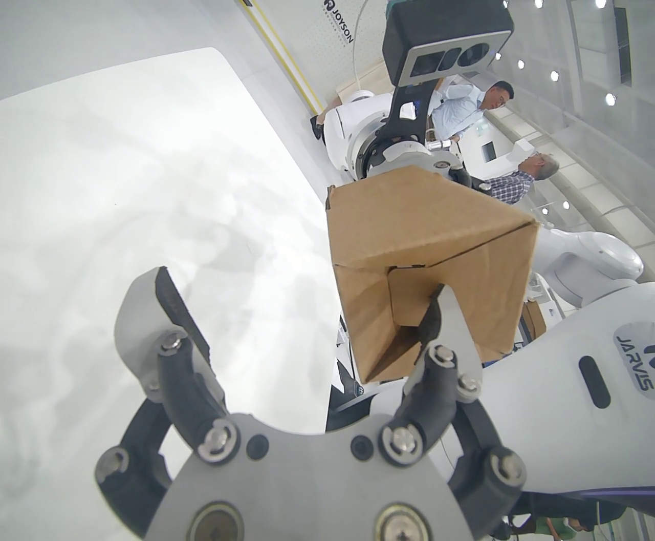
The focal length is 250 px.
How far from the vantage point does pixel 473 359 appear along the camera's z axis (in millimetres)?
87

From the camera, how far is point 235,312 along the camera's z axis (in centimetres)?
35.2

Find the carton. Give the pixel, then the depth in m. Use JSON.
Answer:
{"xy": [430, 229], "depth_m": 0.101}

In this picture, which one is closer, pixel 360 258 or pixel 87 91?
pixel 360 258

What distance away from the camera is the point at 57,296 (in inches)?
7.72

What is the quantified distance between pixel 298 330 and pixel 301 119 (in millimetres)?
2426

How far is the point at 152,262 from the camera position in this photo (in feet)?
0.899

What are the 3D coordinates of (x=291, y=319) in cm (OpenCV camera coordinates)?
(-4.0, 8.3, 45.4)

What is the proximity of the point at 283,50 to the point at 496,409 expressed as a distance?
3.096 meters

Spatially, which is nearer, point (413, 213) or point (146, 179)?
point (413, 213)

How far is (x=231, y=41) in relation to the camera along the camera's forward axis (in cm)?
170.7

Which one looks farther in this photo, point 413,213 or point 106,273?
point 106,273

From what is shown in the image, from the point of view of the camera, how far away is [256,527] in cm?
4.4

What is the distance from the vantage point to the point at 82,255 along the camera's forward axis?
0.220 metres

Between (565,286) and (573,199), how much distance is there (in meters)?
5.248

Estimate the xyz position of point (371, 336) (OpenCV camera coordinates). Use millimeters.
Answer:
(29, 31, 122)

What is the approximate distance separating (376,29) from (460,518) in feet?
9.835

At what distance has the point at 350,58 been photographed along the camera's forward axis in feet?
7.304
